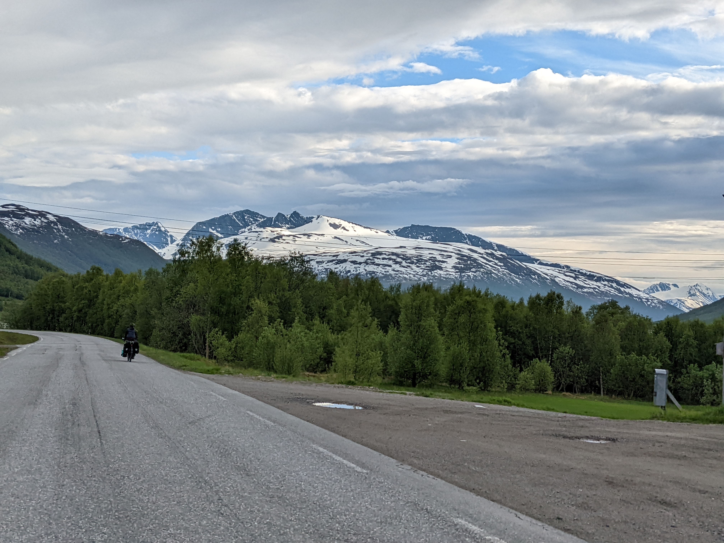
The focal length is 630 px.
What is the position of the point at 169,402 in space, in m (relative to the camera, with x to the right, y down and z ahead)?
(-5.46, 3.71, 17.81)

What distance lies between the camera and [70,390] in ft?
65.6

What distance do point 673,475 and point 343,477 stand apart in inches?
237

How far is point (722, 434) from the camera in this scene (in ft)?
57.0

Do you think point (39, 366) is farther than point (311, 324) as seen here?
No

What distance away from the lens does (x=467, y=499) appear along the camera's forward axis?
859 centimetres

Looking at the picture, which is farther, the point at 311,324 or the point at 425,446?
the point at 311,324

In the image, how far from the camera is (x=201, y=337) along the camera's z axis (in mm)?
66438

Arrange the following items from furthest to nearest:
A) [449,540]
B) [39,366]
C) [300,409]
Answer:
[39,366], [300,409], [449,540]

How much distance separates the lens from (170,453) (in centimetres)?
1066

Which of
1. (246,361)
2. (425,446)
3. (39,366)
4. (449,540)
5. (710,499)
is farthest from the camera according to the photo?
(246,361)

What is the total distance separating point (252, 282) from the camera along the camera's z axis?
72750mm

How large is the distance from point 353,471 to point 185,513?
3.30 meters

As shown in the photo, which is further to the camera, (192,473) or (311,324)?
(311,324)

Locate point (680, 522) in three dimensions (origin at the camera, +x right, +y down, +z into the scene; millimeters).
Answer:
(4120, 3237, 8117)

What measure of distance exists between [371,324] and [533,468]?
5831 cm

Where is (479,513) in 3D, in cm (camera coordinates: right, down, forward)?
(147, 302, 787)

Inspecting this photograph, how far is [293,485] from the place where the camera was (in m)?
8.77

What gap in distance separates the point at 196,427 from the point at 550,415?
14594 mm

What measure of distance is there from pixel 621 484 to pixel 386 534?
5263 millimetres

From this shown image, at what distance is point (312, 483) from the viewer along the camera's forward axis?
8.91 m

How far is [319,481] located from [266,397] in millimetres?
13548

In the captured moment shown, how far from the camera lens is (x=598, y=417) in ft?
99.2
